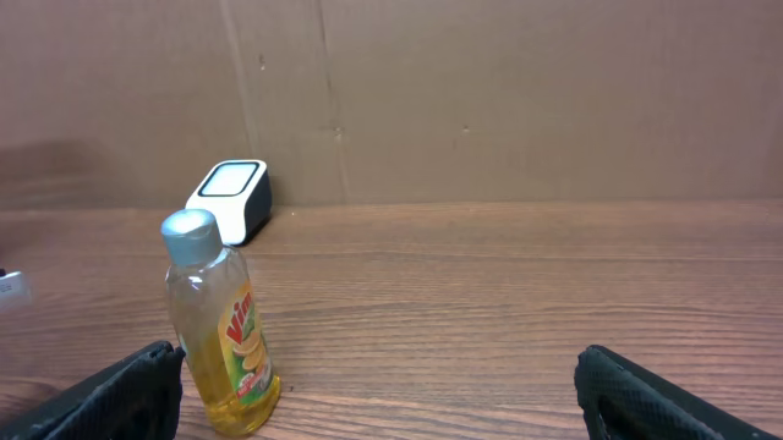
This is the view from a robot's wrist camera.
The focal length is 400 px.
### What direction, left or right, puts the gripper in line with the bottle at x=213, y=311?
Left

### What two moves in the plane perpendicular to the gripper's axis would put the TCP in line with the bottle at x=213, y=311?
Left: 11.0 centimetres; down: 8.5 centimetres

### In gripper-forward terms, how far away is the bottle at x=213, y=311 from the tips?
Around 12.9 centimetres

